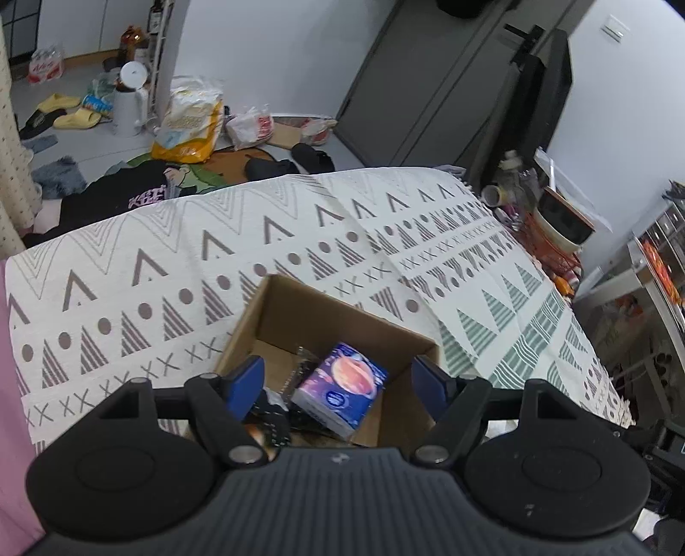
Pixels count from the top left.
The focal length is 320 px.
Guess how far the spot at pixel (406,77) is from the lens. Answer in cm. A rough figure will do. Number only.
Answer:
117
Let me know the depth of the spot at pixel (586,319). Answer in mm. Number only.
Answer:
821
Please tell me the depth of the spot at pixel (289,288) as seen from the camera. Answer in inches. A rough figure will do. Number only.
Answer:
9
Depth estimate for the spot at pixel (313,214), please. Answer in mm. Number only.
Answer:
416
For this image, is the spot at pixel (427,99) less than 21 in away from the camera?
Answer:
Nope.
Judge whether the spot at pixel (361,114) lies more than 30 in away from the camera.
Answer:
Yep.
